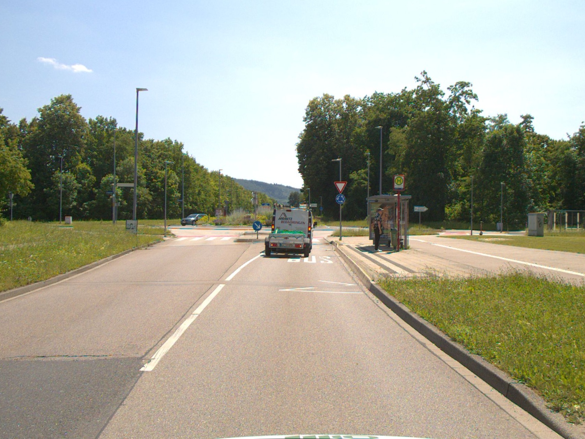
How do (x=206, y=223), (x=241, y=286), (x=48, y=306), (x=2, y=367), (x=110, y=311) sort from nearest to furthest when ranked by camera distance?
(x=2, y=367) < (x=110, y=311) < (x=48, y=306) < (x=241, y=286) < (x=206, y=223)

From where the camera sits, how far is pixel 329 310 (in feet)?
33.3

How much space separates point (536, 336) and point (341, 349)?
90.3 inches

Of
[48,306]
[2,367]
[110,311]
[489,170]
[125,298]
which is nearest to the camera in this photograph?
[2,367]

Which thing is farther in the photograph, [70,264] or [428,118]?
[428,118]

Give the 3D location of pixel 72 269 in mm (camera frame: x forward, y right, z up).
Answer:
(16435, -6095, -1304)

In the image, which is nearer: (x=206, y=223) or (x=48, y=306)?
(x=48, y=306)

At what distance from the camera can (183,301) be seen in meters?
10.8

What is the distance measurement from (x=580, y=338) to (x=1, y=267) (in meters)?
12.3

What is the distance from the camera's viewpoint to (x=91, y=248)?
2270 cm

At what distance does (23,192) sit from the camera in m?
40.5

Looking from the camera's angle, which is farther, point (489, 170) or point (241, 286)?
point (489, 170)

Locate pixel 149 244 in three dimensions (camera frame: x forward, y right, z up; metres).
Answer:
(33.24, -8.00, -1.35)

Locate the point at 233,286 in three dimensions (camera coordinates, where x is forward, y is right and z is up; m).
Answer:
(13.40, -1.33, -1.44)

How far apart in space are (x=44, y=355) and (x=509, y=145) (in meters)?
72.7

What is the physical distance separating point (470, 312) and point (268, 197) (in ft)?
235

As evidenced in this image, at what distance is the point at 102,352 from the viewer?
6.72 meters

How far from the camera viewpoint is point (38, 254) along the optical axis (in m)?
17.4

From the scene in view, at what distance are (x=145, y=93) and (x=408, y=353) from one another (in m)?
31.3

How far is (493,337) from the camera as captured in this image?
6.67 meters

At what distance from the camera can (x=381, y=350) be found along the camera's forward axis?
6.93 metres

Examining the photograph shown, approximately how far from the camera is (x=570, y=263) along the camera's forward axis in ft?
57.8

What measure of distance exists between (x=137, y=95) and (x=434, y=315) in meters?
30.0
